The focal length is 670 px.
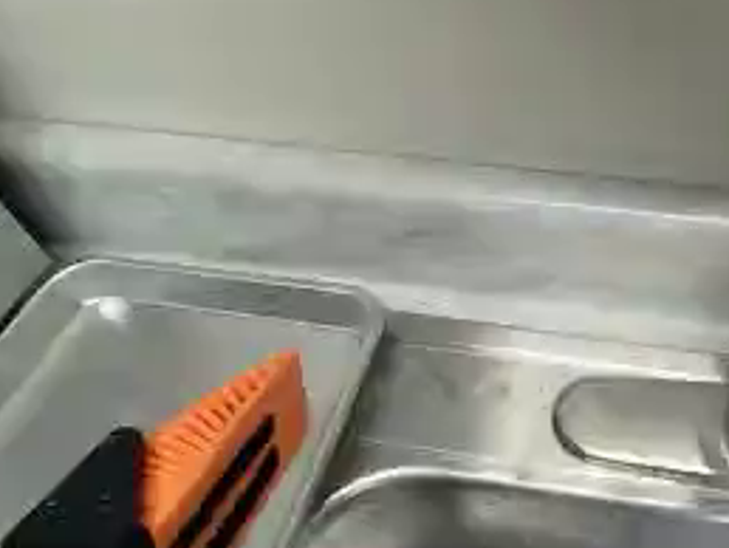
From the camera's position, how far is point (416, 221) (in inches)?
16.08

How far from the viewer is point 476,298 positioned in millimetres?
433

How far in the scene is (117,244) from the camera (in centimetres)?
51.8

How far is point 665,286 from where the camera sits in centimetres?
37.2

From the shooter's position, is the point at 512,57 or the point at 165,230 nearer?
the point at 512,57

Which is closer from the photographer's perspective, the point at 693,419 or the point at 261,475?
the point at 261,475

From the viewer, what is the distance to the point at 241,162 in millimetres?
439

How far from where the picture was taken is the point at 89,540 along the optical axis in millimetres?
131

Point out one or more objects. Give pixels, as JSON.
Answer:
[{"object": "shallow metal tray", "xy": [63, 450]}]

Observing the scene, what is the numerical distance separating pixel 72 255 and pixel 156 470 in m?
0.43

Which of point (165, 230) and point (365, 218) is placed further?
point (165, 230)

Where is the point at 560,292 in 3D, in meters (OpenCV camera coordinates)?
(0.121, 0.012, 0.406)

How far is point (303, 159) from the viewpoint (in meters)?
0.43

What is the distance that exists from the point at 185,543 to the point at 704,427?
0.29 m

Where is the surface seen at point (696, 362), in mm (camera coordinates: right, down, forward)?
(194, 55, 366)

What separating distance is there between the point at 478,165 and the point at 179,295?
0.22m

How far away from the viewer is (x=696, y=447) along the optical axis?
33.3 centimetres

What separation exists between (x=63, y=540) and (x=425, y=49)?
272mm
